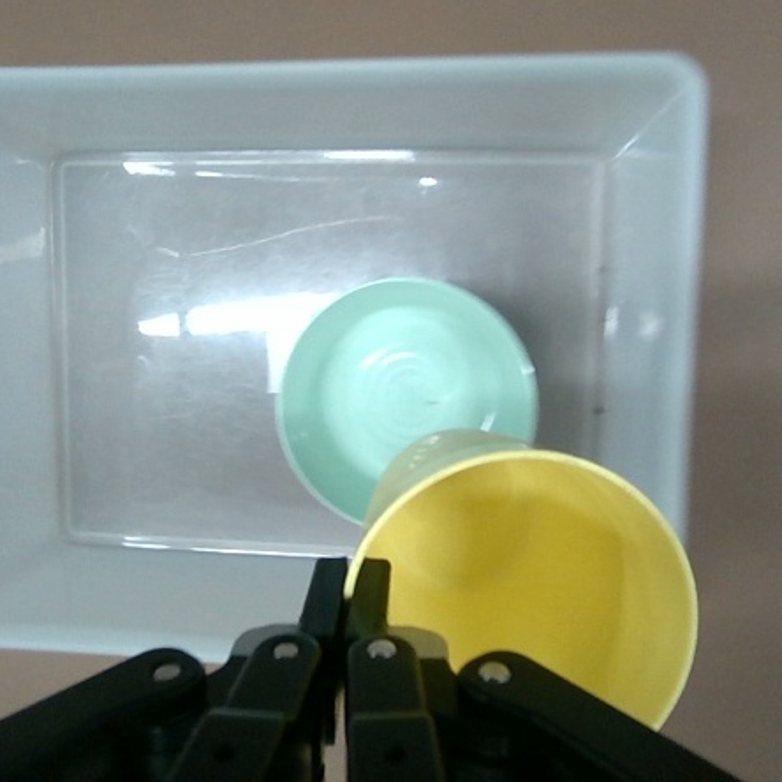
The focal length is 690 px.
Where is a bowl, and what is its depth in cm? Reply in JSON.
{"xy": [395, 393], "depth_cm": 36.3}
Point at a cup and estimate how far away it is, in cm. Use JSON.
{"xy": [529, 571], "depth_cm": 21.0}
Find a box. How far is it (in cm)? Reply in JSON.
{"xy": [302, 88], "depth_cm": 27.1}
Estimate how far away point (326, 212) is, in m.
0.358
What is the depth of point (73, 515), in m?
0.386
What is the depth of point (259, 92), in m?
0.276
